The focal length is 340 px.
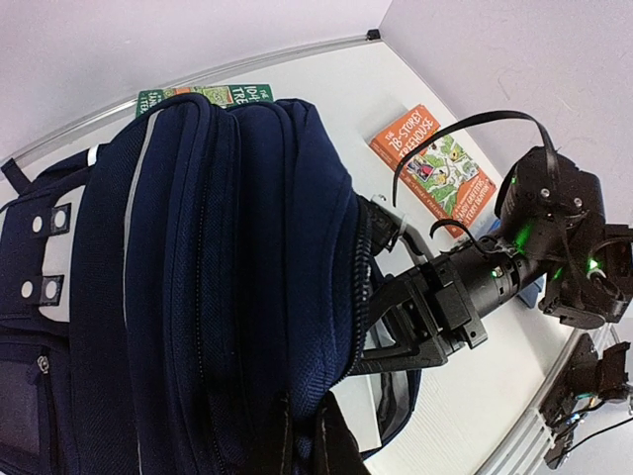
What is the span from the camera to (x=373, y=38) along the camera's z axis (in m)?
0.677

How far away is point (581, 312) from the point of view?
19.1 centimetres

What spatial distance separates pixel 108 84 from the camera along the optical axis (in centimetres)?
40.0

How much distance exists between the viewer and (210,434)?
9.0 centimetres

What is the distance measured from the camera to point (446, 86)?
617mm

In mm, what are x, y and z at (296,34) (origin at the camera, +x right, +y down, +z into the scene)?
(-22, -368, 556)

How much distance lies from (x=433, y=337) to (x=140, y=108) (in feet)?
1.460

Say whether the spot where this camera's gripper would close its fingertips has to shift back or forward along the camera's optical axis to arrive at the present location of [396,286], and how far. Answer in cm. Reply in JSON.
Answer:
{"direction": "forward", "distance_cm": 12.3}

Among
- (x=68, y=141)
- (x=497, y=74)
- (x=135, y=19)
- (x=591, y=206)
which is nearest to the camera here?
(x=591, y=206)

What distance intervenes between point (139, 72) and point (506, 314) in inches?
26.55

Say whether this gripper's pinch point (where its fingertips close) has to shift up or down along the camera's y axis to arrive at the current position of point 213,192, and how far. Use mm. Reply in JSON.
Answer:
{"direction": "up", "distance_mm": 66}

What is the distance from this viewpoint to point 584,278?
182 mm

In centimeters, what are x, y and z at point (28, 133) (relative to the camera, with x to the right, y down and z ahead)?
(-40.8, -14.3, 35.9)

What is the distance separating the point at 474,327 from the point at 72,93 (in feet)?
1.754

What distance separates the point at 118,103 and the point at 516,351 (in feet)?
2.393

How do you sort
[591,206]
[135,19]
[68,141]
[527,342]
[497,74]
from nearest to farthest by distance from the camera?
[591,206]
[135,19]
[68,141]
[527,342]
[497,74]

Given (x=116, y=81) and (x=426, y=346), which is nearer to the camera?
(x=426, y=346)

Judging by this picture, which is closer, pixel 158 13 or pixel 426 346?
pixel 426 346

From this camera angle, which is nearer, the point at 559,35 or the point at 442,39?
the point at 559,35

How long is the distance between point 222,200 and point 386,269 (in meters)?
0.347

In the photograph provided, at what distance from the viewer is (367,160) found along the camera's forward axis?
49.6 centimetres

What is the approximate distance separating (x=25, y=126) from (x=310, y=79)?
46.3 cm

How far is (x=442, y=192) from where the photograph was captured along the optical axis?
47.9 centimetres

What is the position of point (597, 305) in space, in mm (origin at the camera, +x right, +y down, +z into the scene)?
(209, 53, 176)

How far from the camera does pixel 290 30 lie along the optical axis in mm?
537

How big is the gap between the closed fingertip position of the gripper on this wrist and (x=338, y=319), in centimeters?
3.1

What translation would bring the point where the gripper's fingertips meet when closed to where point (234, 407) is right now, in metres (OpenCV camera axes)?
(-0.024, 0.004, 0.002)
